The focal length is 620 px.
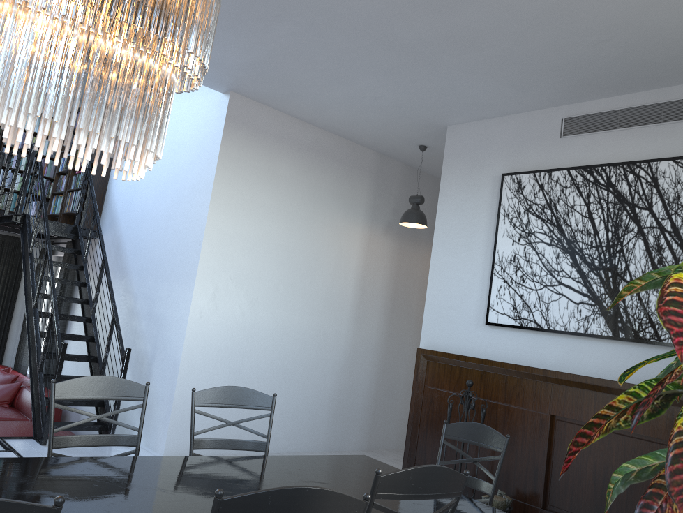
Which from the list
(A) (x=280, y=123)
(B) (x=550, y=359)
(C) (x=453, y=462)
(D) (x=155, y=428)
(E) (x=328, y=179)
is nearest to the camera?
(C) (x=453, y=462)

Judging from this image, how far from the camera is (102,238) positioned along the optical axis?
6.62m

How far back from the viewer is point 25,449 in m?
4.93

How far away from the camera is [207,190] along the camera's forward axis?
5680 millimetres

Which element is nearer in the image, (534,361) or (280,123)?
(534,361)

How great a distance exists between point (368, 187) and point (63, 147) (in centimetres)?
437

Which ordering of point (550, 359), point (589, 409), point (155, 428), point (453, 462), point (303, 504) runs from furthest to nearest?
point (155, 428) > point (550, 359) > point (589, 409) > point (453, 462) > point (303, 504)

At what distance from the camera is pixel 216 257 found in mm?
5663

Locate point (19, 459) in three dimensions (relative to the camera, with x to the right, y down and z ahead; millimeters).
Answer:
(-1120, 704, 2186)

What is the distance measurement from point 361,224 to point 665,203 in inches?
132

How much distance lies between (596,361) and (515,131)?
2017 mm

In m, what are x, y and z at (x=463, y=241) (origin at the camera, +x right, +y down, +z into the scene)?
(1.07, -0.14, 5.43)

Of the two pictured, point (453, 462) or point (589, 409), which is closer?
point (453, 462)

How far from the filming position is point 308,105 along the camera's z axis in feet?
19.0

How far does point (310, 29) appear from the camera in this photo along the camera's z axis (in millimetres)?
4264

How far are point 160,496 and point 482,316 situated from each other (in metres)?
3.60

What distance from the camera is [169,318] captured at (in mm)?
5756

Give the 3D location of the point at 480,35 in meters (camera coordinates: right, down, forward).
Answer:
(0.91, -1.45, 4.00)

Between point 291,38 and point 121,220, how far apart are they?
11.7ft

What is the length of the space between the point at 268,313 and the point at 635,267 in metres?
3.31

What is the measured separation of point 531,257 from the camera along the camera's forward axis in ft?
15.9

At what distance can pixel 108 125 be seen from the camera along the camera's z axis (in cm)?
183

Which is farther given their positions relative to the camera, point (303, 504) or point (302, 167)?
point (302, 167)
